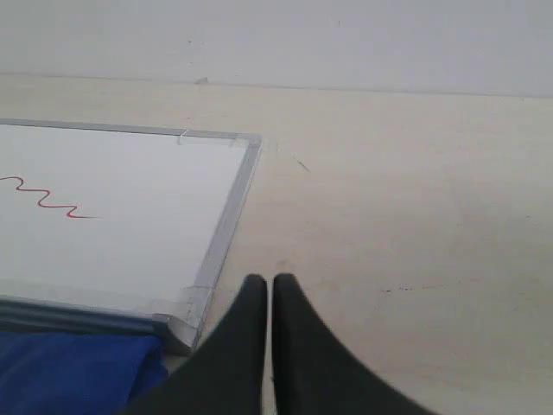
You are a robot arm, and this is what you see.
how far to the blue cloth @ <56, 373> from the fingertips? about 20.4 cm
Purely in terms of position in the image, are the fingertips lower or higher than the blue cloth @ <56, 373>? higher
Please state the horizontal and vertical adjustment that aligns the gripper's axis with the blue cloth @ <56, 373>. 12.9 cm to the left, 12.0 cm down
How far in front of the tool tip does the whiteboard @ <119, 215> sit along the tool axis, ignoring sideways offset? about 28.0 cm
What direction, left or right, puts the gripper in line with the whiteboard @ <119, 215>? left
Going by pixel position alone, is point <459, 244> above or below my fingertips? above
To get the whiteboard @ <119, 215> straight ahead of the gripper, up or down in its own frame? down
